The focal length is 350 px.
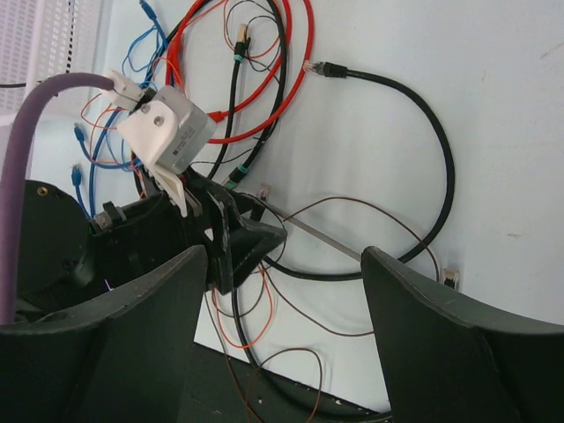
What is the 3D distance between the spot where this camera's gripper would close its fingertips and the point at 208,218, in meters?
0.11

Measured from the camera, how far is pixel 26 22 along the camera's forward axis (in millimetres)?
671

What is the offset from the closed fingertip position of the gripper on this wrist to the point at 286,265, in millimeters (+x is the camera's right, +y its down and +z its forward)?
(2, 37, 205)

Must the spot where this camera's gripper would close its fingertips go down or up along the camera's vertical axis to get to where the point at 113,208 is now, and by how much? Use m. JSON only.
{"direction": "up", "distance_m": 0.021}

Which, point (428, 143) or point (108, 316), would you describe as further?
point (428, 143)

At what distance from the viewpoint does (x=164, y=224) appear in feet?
0.81

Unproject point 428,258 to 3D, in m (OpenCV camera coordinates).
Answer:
(0.118, 0.037, 0.283)

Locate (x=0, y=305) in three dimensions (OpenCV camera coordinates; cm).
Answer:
(-11.7, 3.8, 14.0)

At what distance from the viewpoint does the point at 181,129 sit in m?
0.20

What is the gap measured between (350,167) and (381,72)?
0.09 m

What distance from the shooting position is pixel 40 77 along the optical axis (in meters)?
0.50

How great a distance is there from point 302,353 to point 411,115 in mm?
245

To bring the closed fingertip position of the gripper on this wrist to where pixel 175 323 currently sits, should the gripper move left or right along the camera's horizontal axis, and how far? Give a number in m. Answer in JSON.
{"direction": "left", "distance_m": 0.034}

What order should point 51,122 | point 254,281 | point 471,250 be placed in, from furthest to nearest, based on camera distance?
point 51,122, point 254,281, point 471,250

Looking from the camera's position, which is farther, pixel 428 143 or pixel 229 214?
pixel 428 143

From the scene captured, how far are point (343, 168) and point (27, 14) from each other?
0.74m

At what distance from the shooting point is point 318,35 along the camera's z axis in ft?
1.17

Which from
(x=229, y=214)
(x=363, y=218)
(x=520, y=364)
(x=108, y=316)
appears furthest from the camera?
(x=363, y=218)

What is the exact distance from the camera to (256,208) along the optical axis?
0.38 m

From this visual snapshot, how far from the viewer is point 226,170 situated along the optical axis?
41.0 centimetres

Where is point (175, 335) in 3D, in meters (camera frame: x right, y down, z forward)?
(-0.035, 0.039, 0.109)

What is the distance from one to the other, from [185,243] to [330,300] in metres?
0.15

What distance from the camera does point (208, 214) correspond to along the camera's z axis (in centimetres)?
24.3

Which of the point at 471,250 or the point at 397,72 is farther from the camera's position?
the point at 397,72

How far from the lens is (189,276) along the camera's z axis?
0.406 ft

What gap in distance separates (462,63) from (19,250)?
32.7 cm

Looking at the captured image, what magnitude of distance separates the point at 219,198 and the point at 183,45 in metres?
0.34
